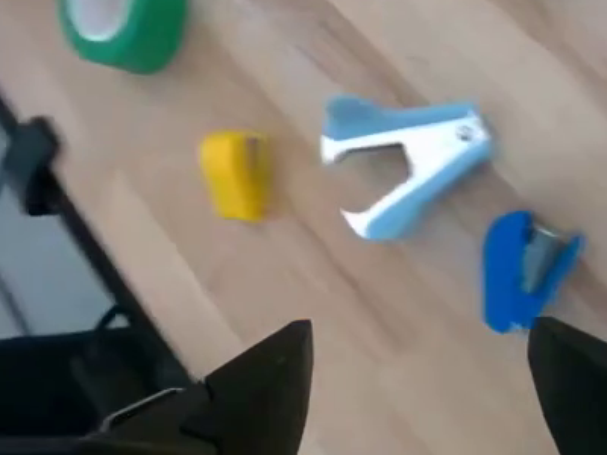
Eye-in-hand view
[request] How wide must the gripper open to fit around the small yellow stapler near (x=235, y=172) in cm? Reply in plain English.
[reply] Around 2.8cm across.
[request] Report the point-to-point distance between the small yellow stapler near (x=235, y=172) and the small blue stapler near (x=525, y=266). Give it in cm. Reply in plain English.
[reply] My estimate is 12.1cm.
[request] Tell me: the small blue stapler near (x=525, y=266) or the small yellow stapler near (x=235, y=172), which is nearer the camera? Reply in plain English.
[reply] The small blue stapler, it seems.
